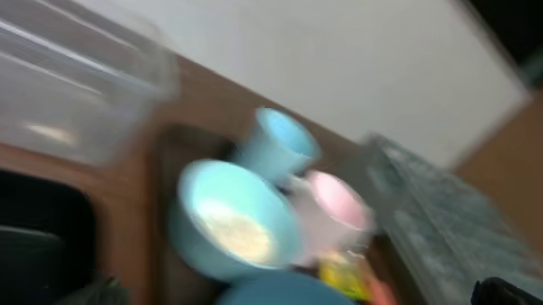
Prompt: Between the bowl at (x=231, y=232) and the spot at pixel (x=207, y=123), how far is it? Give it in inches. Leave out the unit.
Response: 7.5

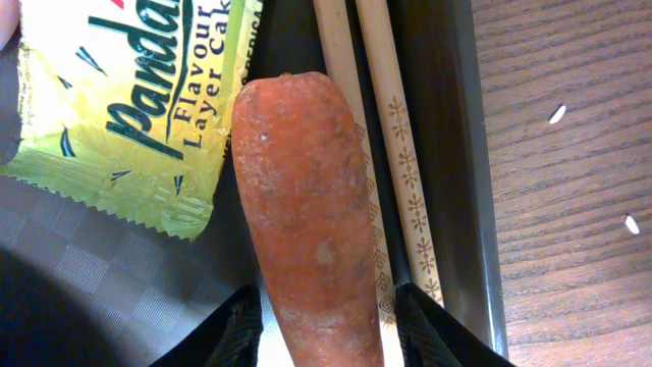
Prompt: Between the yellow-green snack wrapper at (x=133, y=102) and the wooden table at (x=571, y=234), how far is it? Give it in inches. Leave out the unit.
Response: 5.1

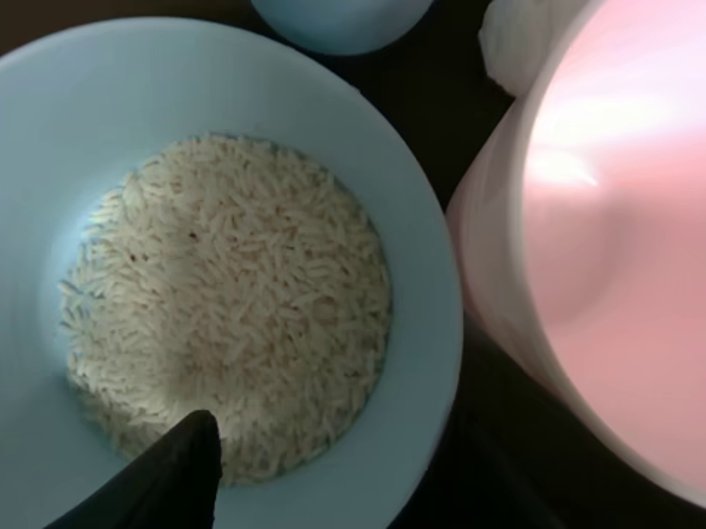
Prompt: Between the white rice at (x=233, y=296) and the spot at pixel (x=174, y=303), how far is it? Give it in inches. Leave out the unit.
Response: 0.7

